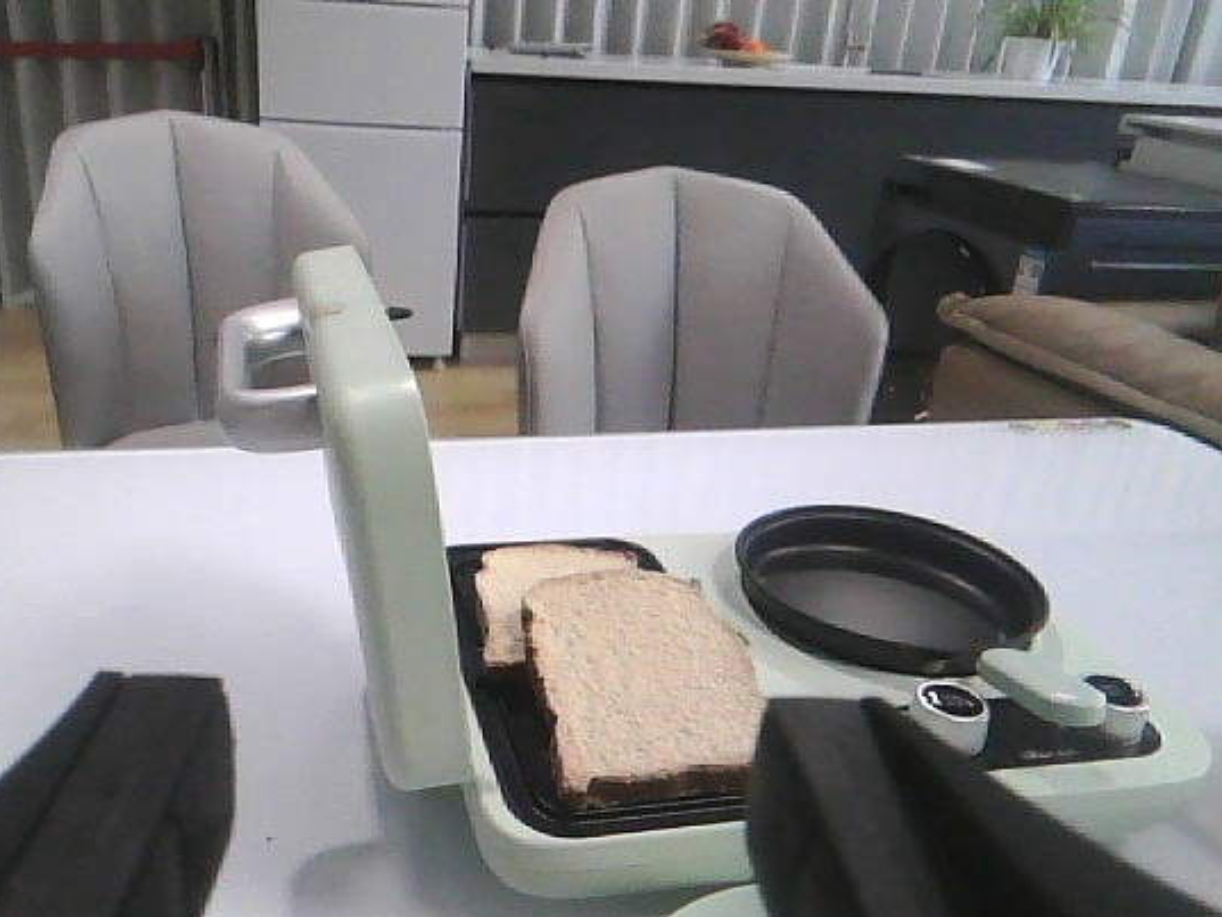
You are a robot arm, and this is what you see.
The bread at pixel (645, 681) is roughly 100 millimetres across.
The estimated depth of the black round pan at pixel (884, 590) from the camera is 648 millimetres.
The distance of the black round pan at pixel (884, 590) from the bread at pixel (645, 681) is about 224 millimetres.
In camera coordinates, the bread at pixel (645, 681) has a depth of 491 millimetres.
